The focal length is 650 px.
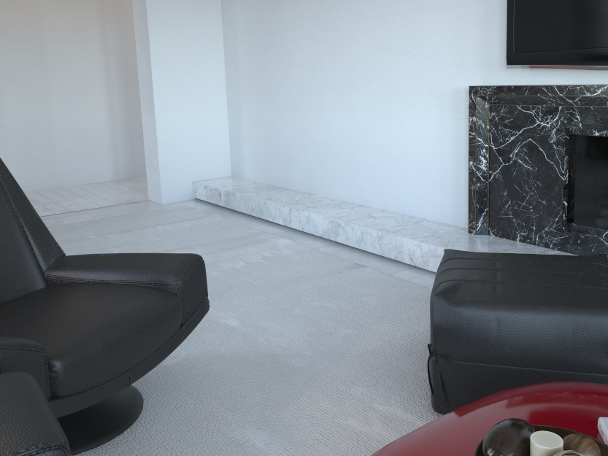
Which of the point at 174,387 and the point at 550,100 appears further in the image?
the point at 550,100

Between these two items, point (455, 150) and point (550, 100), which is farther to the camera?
point (455, 150)

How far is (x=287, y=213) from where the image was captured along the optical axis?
4.28 m

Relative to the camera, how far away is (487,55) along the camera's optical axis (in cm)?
321

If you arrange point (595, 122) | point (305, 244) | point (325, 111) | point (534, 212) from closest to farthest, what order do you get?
point (595, 122) → point (534, 212) → point (305, 244) → point (325, 111)

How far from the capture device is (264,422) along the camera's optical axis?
76.7 inches

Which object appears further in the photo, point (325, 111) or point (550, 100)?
point (325, 111)

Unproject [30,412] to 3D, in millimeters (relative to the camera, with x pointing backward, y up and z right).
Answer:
(-1230, -345, -513)

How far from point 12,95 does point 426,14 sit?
13.9ft

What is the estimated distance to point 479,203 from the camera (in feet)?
11.0

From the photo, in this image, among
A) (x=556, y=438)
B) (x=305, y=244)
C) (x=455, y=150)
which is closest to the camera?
(x=556, y=438)

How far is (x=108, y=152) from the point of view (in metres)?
6.61

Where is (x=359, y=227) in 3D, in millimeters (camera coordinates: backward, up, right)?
(-3676, 5, 314)

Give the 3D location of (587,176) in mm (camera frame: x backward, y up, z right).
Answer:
(-2907, 230, 1267)

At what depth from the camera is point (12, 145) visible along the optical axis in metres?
6.07

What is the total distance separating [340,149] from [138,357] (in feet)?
8.90

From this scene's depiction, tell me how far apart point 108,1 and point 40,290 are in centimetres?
497

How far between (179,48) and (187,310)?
3619 millimetres

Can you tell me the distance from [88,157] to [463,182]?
4.31m

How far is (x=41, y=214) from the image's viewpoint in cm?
510

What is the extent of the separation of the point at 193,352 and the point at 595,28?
206cm

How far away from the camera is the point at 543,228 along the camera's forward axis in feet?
10.1

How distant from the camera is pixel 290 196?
4.62m
